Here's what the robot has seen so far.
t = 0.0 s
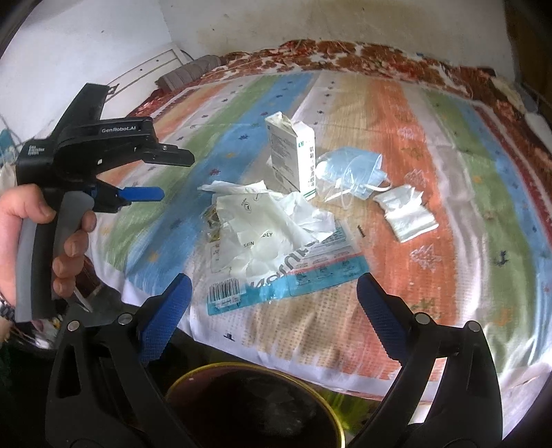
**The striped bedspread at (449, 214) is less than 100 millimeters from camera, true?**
no

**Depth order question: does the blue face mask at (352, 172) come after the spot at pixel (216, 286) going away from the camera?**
yes

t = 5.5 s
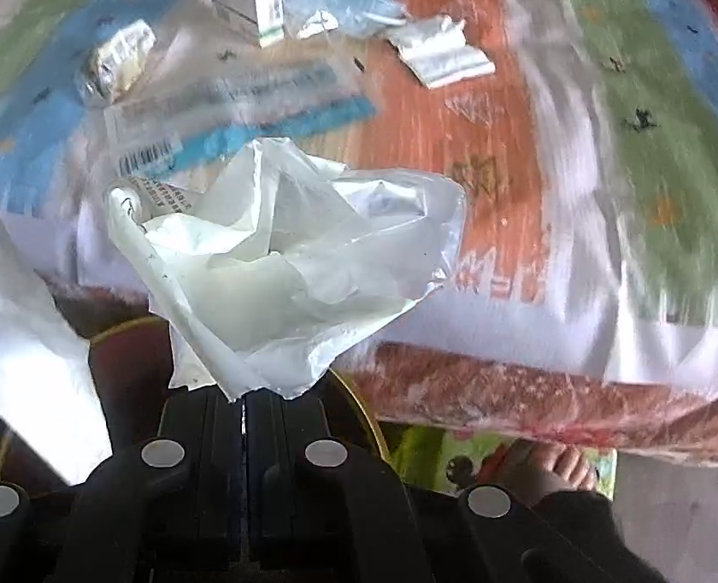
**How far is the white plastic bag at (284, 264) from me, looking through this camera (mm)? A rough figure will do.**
117 millimeters

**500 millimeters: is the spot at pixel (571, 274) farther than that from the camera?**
no

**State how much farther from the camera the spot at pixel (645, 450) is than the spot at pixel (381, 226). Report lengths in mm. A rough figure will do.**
300 millimeters

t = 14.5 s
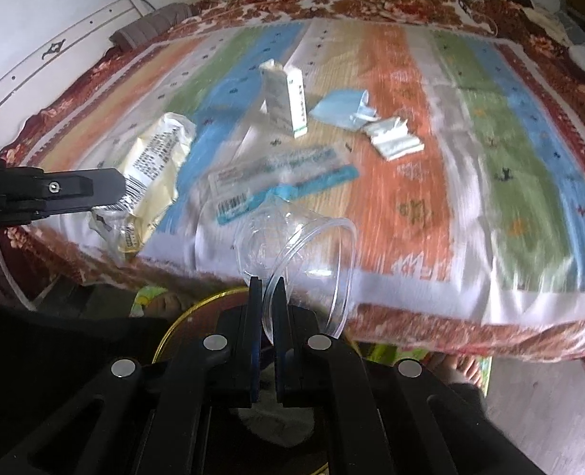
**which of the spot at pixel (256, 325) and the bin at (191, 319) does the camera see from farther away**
the bin at (191, 319)

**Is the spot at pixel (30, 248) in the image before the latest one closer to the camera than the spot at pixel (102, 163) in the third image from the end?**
no

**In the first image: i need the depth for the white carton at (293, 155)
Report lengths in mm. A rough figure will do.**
231 millimeters

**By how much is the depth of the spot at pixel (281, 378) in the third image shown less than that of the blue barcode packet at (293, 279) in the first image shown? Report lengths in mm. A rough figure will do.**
136 millimeters

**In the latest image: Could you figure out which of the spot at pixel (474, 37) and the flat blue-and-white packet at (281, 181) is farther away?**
the spot at pixel (474, 37)

